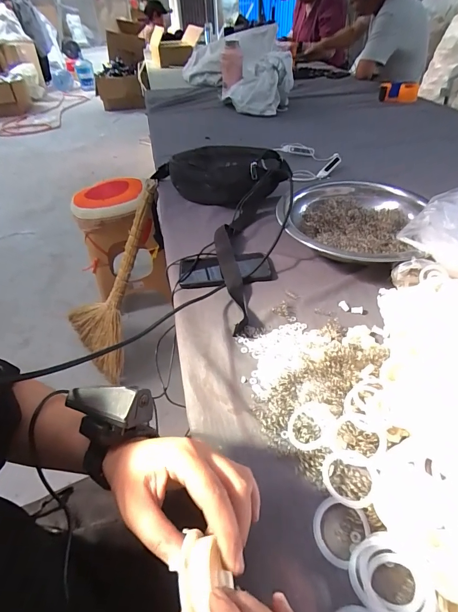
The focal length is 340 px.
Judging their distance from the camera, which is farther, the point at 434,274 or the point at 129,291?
the point at 129,291

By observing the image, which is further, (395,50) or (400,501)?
(395,50)

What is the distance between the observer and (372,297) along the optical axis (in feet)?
1.789

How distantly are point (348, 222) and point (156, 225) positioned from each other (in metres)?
0.547

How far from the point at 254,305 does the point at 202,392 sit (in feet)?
0.578

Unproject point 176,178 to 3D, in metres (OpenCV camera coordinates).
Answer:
(-0.129, -0.311, 0.822)

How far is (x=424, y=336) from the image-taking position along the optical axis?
449 mm

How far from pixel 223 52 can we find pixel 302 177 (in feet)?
3.367

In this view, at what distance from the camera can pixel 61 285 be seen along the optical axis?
189.5 cm

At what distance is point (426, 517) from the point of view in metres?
0.301

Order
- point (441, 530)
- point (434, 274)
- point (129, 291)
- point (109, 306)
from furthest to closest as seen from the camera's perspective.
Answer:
point (129, 291)
point (109, 306)
point (434, 274)
point (441, 530)

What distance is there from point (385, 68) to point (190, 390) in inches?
93.39

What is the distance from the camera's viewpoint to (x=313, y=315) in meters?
0.526

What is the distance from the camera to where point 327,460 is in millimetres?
344

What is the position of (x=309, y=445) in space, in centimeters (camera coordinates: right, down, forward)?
(8.6, 14.9, 35.8)

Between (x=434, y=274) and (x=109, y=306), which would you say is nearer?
(x=434, y=274)

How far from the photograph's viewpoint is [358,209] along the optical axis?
2.291ft

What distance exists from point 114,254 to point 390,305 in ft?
4.902

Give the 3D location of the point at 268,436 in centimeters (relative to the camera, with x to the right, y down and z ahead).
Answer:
(4.6, 15.0, 38.6)

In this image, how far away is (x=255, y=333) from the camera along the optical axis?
500 millimetres

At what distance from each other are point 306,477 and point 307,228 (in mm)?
483

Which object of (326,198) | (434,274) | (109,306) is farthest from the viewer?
(109,306)

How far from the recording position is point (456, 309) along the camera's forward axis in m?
0.447
